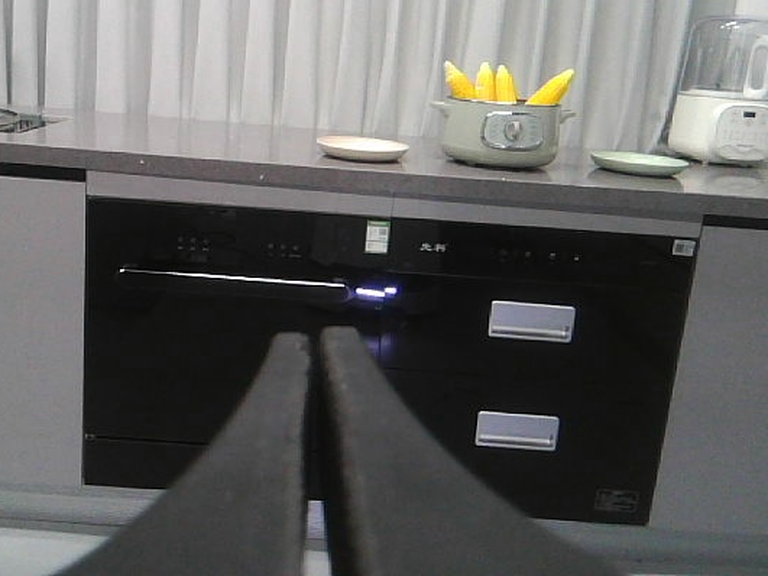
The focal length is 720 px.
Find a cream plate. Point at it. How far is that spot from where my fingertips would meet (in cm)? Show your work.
Where the fingertips would meet: at (315, 379), depth ≈ 12.0 cm
Cream plate: at (362, 148), depth ≈ 153.4 cm
Ahead = object depth - fingertip depth = 153.4 - 12.0 = 141.4 cm
Right of the fingertips ≈ 10.3 cm
Down from the fingertips ≈ -14.0 cm
Total distance = √(ahead² + right² + down²) = √(141.4² + 10.3² + (-14.0)²) = 142.5 cm
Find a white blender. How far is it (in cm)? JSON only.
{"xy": [728, 89], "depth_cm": 176.6}
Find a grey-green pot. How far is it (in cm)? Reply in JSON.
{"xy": [501, 133], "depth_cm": 139.1}
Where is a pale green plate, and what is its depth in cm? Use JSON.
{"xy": [638, 164], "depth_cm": 148.1}
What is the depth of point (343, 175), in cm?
132.7
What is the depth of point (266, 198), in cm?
133.9
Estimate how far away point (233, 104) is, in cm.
194.9
